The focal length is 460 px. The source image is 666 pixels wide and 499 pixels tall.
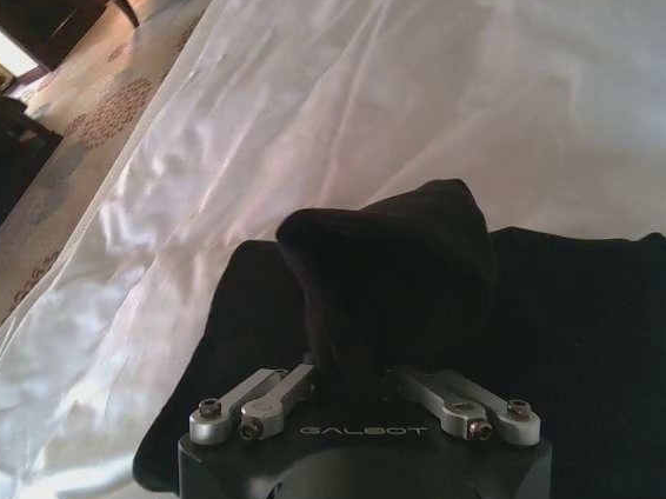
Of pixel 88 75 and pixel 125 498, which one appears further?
pixel 88 75

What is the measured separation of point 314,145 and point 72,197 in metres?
2.292

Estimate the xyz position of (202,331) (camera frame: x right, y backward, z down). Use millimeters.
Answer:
(-100, -351, 63)

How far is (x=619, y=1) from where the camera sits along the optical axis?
1.087 feet

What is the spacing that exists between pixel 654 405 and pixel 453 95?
0.846 ft

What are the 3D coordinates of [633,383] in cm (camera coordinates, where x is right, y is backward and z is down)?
(13.1, -20.1, 5.8)

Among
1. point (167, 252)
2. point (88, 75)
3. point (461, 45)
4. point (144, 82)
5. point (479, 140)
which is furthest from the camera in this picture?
point (88, 75)

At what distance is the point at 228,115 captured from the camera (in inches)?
20.24

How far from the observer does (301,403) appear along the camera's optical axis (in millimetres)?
141

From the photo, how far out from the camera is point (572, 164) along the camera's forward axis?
29.5 cm

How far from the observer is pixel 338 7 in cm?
53.2

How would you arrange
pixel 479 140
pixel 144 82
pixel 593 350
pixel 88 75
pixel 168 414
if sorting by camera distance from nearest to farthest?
pixel 593 350, pixel 168 414, pixel 479 140, pixel 144 82, pixel 88 75

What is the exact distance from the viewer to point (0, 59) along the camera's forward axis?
158.52 inches

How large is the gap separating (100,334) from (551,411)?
1.279 ft

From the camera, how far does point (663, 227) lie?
25.1cm

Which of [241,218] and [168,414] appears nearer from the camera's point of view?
[168,414]

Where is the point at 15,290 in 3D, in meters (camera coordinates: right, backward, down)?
(-1.443, -2.050, 0.185)

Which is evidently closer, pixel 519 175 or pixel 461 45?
pixel 519 175

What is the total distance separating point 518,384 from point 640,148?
0.167 metres

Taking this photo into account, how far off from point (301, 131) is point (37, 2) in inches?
185.82

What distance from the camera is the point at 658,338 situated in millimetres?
206

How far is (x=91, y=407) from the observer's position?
37.8 cm

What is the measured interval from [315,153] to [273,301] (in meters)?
0.155
